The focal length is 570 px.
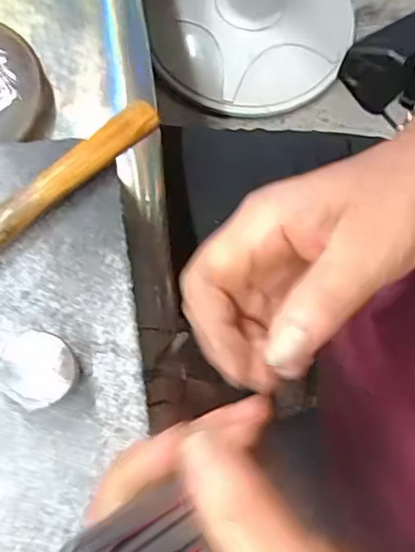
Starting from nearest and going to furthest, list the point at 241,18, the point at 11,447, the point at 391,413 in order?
the point at 11,447 → the point at 391,413 → the point at 241,18

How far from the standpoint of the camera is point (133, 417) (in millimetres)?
267

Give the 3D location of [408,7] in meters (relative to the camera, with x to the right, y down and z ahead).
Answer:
(0.355, -0.484, 1.090)

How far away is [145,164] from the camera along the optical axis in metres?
0.37

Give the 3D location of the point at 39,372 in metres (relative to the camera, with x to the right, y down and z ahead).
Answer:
(-0.076, 0.043, 0.248)

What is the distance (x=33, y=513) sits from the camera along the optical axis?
0.25 metres

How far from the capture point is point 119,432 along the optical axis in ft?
0.87

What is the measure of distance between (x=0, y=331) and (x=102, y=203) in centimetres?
8.3

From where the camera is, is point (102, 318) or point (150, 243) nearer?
point (102, 318)

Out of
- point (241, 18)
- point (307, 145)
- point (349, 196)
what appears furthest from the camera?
point (241, 18)

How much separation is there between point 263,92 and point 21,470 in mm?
838

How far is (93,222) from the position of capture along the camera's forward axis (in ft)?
0.95

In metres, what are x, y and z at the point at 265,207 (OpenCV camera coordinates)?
(0.022, -0.027, 0.230)

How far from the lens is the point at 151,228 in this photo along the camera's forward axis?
14.47 inches

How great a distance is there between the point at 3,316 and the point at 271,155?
330mm

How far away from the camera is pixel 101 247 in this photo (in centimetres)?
28.8

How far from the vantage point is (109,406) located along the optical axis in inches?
10.51

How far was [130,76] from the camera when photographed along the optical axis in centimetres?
38.7

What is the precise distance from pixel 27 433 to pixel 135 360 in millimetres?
62

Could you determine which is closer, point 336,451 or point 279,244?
point 279,244

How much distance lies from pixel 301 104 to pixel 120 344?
0.81m

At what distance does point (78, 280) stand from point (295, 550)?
16.0 cm

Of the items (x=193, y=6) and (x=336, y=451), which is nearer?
(x=336, y=451)
